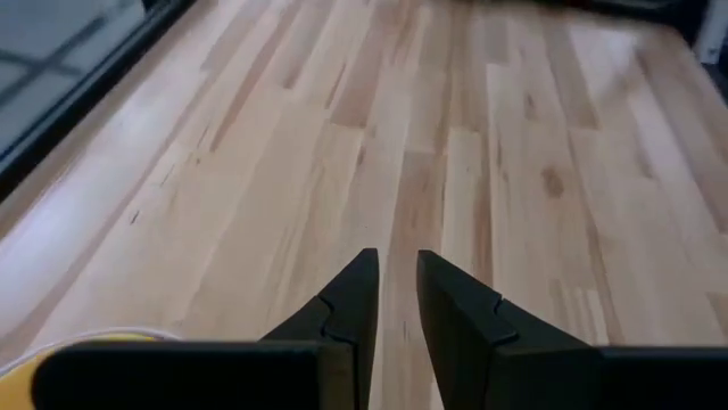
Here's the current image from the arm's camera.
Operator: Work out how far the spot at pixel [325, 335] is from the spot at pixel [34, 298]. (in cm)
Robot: 30.5 cm
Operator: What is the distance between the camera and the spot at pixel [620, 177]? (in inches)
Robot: 15.0 in
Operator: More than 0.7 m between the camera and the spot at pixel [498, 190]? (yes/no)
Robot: no
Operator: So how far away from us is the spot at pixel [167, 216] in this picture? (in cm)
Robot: 30.7 cm
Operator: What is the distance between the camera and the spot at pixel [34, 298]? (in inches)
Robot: 10.1 in
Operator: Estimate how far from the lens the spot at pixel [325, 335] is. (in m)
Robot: 0.060 m
